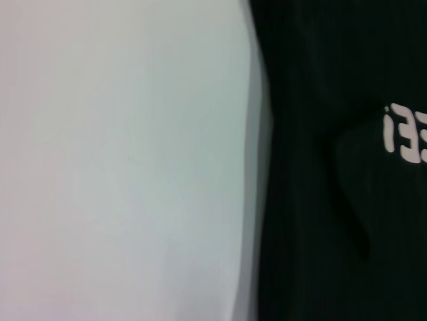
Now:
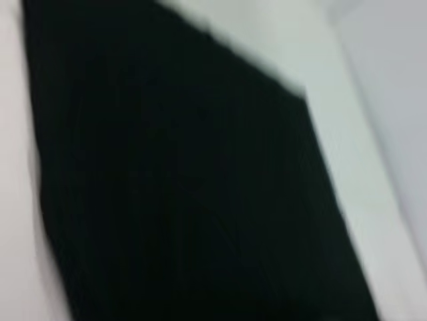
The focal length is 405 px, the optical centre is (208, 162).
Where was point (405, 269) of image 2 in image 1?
out of view
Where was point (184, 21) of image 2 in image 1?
out of view
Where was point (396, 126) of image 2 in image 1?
out of view
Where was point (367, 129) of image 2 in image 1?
out of view
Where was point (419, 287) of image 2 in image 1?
out of view
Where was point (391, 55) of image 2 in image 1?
out of view
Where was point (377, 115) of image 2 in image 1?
out of view
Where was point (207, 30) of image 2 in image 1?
out of view
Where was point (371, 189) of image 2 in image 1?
out of view
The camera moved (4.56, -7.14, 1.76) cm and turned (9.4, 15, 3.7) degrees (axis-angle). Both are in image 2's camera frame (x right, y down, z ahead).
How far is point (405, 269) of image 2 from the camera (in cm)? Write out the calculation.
Same point in image 1: out of view, so can't triangulate
Depth by eye ≈ 76.5 cm
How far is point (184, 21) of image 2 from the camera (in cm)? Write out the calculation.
Same point in image 1: out of view, so can't triangulate
Depth by eye ≈ 49.6 cm
